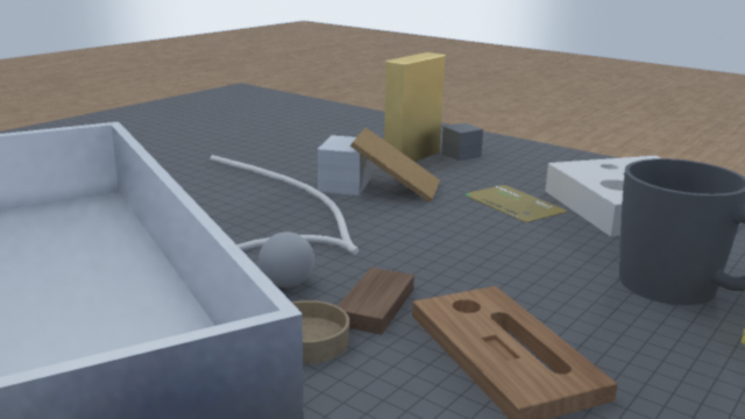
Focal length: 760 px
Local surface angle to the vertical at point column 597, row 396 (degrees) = 0
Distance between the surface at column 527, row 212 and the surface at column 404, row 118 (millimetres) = 180
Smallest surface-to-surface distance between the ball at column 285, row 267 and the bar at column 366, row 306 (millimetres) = 35
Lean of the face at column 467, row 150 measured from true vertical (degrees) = 0
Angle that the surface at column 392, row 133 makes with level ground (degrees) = 90
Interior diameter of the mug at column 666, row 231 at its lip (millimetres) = 77
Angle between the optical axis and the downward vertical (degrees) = 69
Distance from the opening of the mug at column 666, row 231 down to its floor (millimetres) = 80
